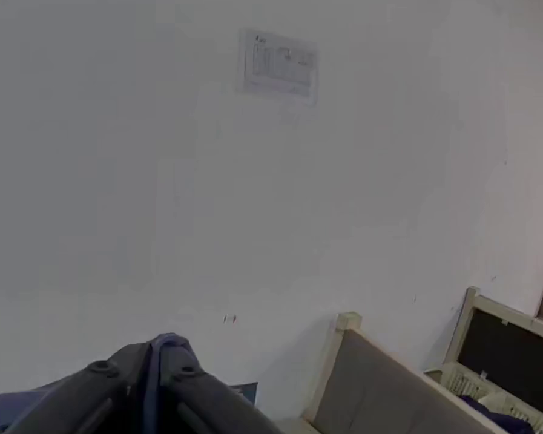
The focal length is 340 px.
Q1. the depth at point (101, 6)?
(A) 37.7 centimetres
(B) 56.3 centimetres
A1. B

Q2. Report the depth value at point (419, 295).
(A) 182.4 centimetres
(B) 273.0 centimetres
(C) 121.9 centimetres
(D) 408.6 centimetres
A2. C

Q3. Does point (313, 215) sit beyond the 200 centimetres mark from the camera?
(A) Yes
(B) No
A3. B

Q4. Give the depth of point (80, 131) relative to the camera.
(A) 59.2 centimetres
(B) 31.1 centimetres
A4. A

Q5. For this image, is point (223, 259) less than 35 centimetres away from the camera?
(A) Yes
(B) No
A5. B

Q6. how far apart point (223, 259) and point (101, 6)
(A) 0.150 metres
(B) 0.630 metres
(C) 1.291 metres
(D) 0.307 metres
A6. B

